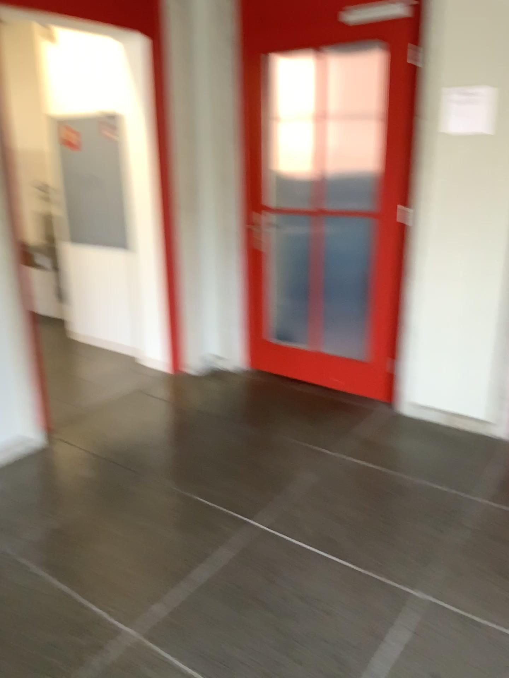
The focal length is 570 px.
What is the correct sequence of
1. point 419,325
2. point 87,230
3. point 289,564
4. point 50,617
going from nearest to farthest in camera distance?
point 50,617 → point 289,564 → point 419,325 → point 87,230

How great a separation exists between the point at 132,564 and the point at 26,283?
146 centimetres

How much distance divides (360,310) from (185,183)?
1.34m

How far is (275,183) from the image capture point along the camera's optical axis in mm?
3533

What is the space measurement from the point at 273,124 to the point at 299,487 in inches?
84.0

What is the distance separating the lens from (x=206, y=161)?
11.6ft

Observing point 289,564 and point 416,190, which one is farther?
point 416,190

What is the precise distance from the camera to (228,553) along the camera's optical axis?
2.15m

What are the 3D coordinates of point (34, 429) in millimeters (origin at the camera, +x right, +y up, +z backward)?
(-1139, -475, -2932)

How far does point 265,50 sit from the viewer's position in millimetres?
3309

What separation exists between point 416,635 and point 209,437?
154cm

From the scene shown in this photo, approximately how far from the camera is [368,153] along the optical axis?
3.12m

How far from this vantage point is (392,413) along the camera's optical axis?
10.8 ft

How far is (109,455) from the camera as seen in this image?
2.87 metres

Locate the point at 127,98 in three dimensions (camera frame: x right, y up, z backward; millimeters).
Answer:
(-810, 1510, -3592)

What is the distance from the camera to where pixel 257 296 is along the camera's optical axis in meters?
3.78

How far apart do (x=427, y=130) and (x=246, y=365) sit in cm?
191

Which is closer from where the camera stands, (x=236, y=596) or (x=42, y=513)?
(x=236, y=596)

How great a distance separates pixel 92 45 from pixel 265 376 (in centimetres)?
248

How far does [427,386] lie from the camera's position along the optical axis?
3.18 m

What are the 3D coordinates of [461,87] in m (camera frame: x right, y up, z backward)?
(0.97, 1.17, -2.67)

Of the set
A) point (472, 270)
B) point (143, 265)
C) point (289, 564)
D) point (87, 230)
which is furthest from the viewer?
point (87, 230)

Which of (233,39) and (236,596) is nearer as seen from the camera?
(236,596)
